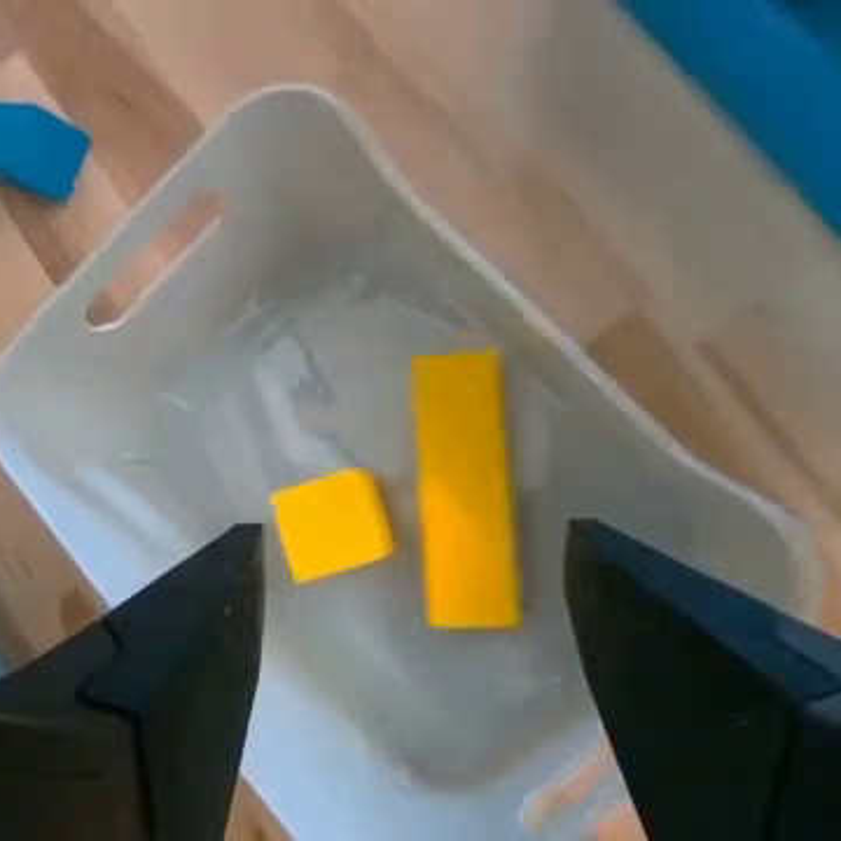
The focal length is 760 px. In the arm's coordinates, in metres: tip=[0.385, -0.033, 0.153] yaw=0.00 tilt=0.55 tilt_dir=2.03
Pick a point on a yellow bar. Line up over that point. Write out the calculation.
Yellow bar: at (461, 489)
Going straight down, the gripper lands at: (497, 537)
Gap right in the picture ≈ -0.012 m
Gap up in the picture ≈ 0.016 m
Picture right, in the arm's axes = (cos(yaw), sin(yaw)) = (cos(0.00), sin(0.00)) = (1.000, 0.000)
Picture up, in the arm's axes = (-sin(yaw), cos(yaw)) = (0.000, 1.000)
Move = gap right · picture right + gap up · picture up = -0.012 · (1.000, 0.000) + 0.016 · (0.000, 1.000) = (-0.012, 0.016) m
Target = tip + move = (0.385, -0.033) + (-0.012, 0.016) = (0.373, -0.017) m
Length of the move = √((-0.012)² + 0.016²) = 0.02000 m
Lined up before the move (within 0.02 m)? 0.02000 ≥ 0.02, so no
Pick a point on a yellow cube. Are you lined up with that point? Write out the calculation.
Yellow cube: at (335, 524)
Going straight down, the gripper lands at: (497, 537)
Gap right in the picture ≈ -0.052 m
Gap up in the picture ≈ 0.004 m
Picture right, in the arm's axes = (cos(yaw), sin(yaw)) = (cos(0.00), sin(0.00)) = (1.000, 0.000)
Picture up, in the arm's axes = (-sin(yaw), cos(yaw)) = (0.000, 1.000)
Move = gap right · picture right + gap up · picture up = -0.052 · (1.000, 0.000) + 0.004 · (0.000, 1.000) = (-0.052, 0.004) m
Target = tip + move = (0.385, -0.033) + (-0.052, 0.004) = (0.333, -0.029) m
Length of the move = √((-0.052)² + 0.004²) = 0.052 m
Lined up (within 0.02 m)? 0.052 ≥ 0.02, so no
